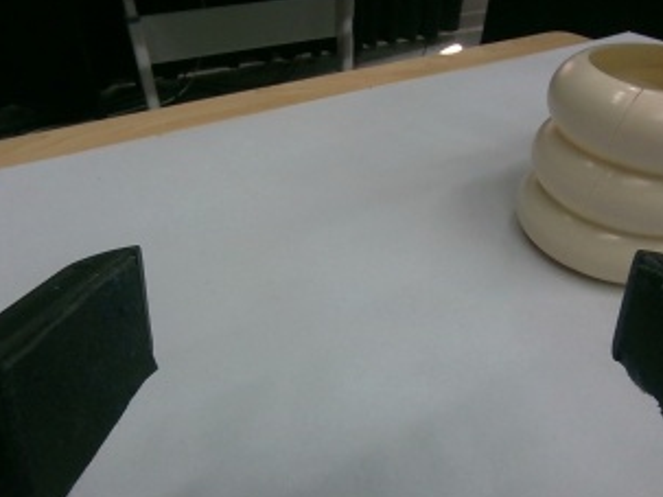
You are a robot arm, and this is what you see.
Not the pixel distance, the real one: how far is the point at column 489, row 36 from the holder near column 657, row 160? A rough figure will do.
About 1475mm.
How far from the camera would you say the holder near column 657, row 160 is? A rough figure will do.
It's 201mm away.
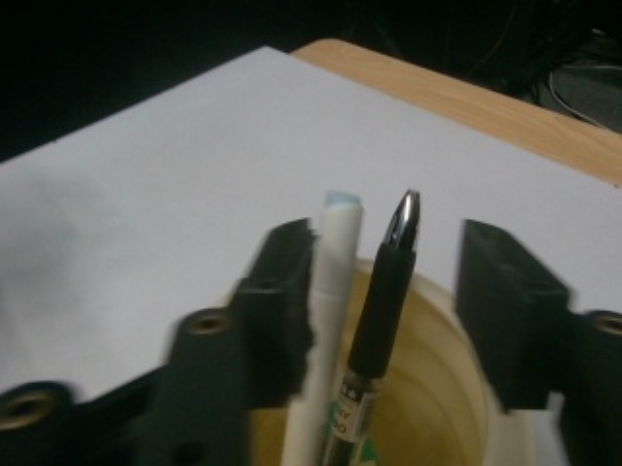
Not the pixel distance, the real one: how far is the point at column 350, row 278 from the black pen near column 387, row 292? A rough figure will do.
About 10mm.
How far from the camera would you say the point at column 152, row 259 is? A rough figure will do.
It's 286mm away.
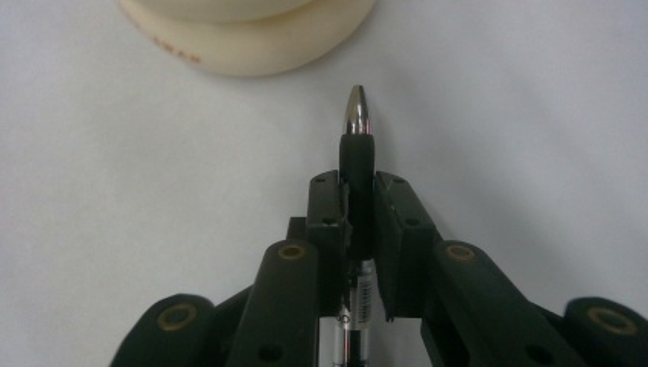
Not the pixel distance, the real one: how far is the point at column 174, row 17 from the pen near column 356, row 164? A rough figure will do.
About 66mm.
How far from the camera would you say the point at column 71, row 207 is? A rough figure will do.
It's 124mm away.
